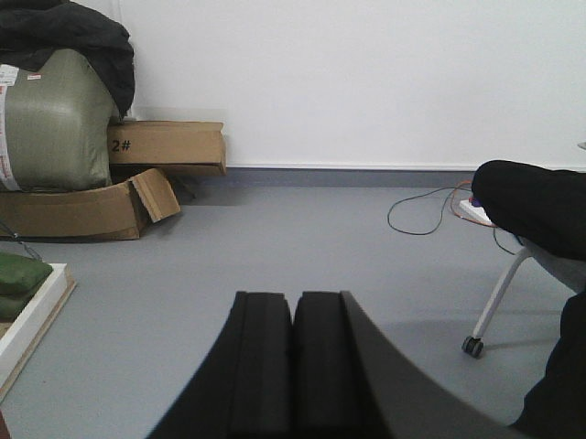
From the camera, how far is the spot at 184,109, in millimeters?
The camera is 2181 mm from the spot at 184,109.

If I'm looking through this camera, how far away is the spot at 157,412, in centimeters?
113.3 cm.

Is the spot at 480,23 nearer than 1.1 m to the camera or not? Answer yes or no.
No

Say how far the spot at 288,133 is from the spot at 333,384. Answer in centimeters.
My estimate is 218.8 cm.

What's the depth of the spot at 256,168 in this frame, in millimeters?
Maybe 2325 mm.

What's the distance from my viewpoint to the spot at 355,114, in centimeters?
Somewhere near 219.8 cm.

